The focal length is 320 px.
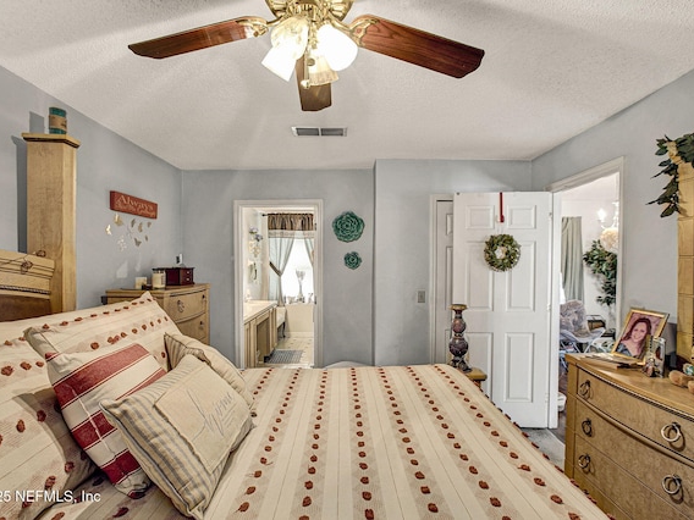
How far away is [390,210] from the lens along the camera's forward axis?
131 inches

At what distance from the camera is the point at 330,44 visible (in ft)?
3.27

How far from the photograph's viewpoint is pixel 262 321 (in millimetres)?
4726

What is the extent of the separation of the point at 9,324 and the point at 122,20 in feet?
4.27

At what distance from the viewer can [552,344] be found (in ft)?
9.44

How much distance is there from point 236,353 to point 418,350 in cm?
204

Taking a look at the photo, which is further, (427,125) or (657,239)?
(427,125)

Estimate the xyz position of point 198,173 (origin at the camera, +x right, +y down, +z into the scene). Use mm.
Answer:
(-1687, -985, 3729)

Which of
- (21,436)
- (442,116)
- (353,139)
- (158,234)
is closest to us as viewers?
(21,436)

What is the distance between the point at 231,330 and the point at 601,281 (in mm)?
6186

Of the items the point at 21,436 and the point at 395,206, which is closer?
the point at 21,436

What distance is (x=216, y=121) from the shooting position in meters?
2.36

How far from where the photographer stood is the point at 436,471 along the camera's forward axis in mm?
1061

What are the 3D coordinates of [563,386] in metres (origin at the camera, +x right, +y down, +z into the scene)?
(2.58, 1.50, 3.73)

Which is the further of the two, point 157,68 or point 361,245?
point 361,245

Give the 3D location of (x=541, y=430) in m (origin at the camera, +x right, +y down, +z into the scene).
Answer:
(1.77, 1.54, 2.86)

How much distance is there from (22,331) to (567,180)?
139 inches

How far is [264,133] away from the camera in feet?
8.60

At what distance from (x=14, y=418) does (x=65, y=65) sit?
1.72m

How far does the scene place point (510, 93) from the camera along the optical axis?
1.90m

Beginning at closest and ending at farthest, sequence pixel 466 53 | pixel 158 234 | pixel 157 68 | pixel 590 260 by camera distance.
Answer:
1. pixel 466 53
2. pixel 157 68
3. pixel 158 234
4. pixel 590 260

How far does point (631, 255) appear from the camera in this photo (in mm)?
2006

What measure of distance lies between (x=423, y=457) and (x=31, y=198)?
7.36ft
